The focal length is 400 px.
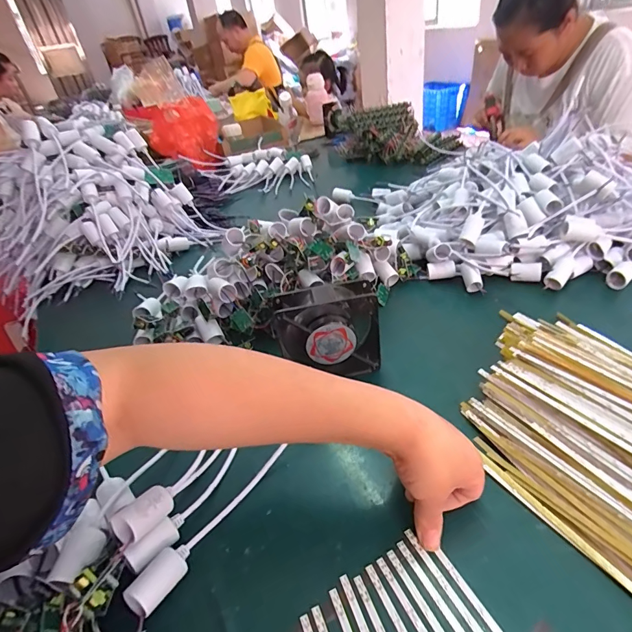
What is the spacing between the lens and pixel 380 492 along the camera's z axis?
1.230 ft

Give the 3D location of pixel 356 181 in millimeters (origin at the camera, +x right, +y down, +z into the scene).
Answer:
(144, -465, 1382)

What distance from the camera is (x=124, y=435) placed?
11.76 inches

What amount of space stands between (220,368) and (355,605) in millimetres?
214

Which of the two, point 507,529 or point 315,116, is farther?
point 315,116

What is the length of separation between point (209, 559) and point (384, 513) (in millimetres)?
161

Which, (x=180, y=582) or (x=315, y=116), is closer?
(x=180, y=582)

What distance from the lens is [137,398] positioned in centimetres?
29.0

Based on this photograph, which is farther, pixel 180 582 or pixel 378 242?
pixel 378 242

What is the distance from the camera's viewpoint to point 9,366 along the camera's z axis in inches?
10.39

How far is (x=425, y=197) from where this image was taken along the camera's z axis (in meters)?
0.835

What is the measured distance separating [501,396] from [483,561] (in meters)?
0.169

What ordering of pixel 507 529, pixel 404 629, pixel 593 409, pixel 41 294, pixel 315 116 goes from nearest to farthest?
pixel 404 629
pixel 507 529
pixel 593 409
pixel 41 294
pixel 315 116

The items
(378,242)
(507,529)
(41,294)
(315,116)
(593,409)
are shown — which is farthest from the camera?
(315,116)

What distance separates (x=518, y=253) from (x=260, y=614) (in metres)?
0.588

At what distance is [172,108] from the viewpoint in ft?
4.448

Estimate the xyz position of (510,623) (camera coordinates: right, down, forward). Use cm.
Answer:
(14.4, 22.7, 28.2)

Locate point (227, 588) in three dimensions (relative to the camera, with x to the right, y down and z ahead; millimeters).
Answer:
(-73, 227, 327)

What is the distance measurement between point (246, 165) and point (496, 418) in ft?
3.496

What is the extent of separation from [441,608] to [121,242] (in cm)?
83.9

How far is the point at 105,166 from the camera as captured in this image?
34.83 inches

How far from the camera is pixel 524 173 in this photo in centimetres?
69.7

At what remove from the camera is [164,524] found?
0.353 meters
